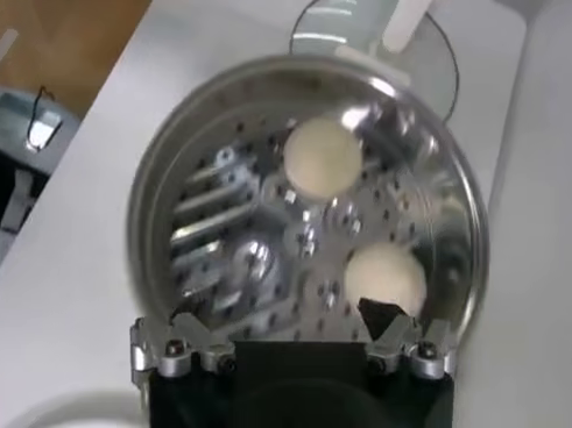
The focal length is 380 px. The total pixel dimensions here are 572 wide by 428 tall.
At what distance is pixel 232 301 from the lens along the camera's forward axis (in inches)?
13.76

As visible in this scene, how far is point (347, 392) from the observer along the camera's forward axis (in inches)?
5.34

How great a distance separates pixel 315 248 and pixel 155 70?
1.202 feet

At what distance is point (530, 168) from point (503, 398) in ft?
1.041

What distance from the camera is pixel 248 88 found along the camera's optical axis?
34.1 centimetres

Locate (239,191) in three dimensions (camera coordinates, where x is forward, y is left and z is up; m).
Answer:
(0.366, 0.045, 0.022)

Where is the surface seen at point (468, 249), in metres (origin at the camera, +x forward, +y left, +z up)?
(0.327, -0.154, -0.030)

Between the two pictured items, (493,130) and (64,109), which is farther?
(64,109)

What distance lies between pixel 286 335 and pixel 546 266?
34.1 centimetres

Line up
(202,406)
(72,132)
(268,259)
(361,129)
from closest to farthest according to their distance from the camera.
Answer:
(202,406) → (268,259) → (361,129) → (72,132)

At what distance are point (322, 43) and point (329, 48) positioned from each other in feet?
0.043

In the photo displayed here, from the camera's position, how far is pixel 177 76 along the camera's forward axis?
0.548 meters

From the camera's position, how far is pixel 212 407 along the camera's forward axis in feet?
0.417

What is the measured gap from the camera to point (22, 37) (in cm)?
126.6

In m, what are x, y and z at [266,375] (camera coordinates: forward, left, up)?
(0.145, 0.008, -0.062)

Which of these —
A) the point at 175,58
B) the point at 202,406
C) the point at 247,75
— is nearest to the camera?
the point at 202,406

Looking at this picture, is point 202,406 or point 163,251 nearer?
point 202,406

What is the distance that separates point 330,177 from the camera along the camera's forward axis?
350 mm

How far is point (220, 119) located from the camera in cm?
36.9

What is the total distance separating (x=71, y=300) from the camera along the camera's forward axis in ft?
1.485

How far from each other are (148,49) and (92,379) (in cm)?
45.2

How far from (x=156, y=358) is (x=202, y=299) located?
0.203 metres

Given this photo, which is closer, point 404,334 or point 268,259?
point 404,334
